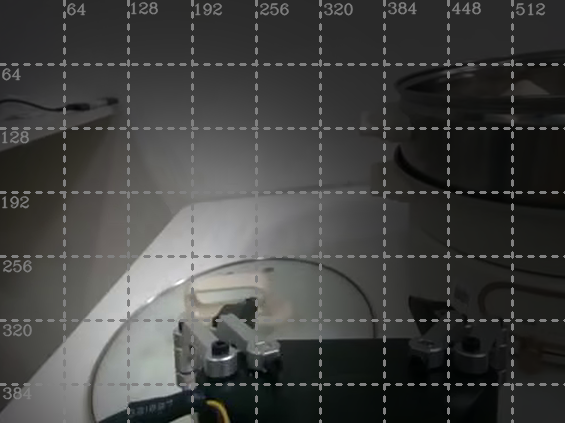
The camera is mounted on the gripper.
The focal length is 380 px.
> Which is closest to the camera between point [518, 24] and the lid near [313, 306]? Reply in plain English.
Of the two, point [518, 24] and the lid near [313, 306], the one nearest the camera is the lid near [313, 306].
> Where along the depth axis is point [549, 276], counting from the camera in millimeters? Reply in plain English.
Along the camera's viewing axis, point [549, 276] is 255 millimetres out.
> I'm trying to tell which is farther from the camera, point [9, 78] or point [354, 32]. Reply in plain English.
Depth comparison of point [9, 78] and point [354, 32]: the farther is point [9, 78].
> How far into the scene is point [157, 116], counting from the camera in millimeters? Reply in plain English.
The distance from the camera to point [157, 116] is 721 millimetres.
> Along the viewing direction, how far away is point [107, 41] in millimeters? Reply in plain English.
The image puts point [107, 41] at a depth of 678 millimetres.
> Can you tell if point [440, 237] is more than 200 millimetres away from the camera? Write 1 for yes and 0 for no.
1
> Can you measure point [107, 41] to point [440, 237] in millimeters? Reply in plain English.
Measured in 3D, the distance from point [107, 41] to point [440, 237] is 648 millimetres.
